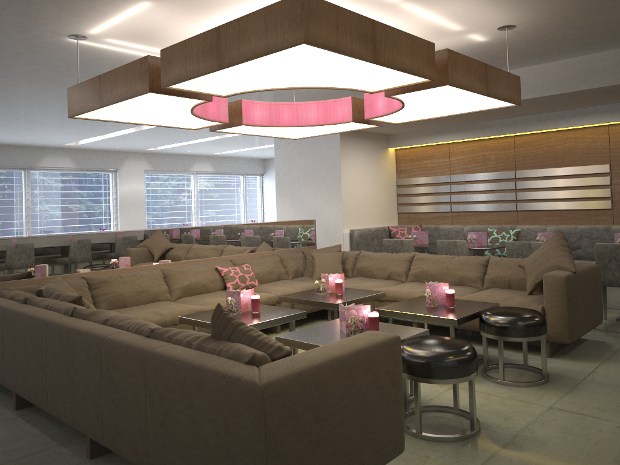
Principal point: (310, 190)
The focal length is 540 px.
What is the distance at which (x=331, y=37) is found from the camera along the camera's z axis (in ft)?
8.12

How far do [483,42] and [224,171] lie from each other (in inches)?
393

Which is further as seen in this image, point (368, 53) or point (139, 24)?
point (139, 24)

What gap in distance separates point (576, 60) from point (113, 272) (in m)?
4.67

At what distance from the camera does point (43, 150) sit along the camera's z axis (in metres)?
10.5

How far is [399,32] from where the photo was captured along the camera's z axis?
2.90 m

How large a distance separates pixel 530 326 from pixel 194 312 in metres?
2.47

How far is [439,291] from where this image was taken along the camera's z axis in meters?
3.99

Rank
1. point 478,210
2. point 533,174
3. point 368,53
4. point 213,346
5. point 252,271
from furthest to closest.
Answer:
point 478,210
point 533,174
point 252,271
point 368,53
point 213,346

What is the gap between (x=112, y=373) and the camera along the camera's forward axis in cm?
232

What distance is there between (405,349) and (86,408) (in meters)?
1.58

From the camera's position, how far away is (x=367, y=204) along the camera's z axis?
24.3 feet

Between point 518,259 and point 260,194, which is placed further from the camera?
point 260,194

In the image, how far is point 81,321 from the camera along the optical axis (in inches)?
109

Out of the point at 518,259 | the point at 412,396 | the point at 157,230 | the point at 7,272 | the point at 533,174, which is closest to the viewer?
the point at 412,396

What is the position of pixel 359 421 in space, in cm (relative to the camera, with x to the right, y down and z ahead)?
(19, 87, 201)

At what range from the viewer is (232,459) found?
1.77m

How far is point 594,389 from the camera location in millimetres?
3278

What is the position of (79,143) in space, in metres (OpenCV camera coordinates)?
(-4.44, -0.91, 10.28)

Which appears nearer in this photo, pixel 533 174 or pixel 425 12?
pixel 425 12

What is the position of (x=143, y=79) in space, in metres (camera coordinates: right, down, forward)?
(-1.01, -0.67, 3.25)

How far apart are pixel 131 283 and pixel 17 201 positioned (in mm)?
7144

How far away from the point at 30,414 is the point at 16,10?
2.51m
